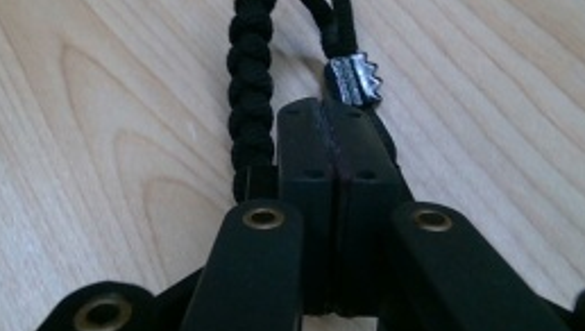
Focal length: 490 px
Report the depth value at pixel [520, 55]. Report lengths in inches. Answer in a sentence.
Answer: Pixel [520, 55] sits 5.3 inches from the camera.
What is the Euclidean distance between the black braided paracord lanyard at [252, 69] and pixel [454, 53]? Report lengths in inches. Answer in a sentence.
Answer: distance from the black braided paracord lanyard at [252, 69] to pixel [454, 53] is roughly 2.5 inches
Can you tell if pixel [558, 12] is closer to the camera than pixel [490, 239]?
Answer: No
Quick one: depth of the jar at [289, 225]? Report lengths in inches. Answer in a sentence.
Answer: I'd need a view that shows the jar, and this one doesn't.
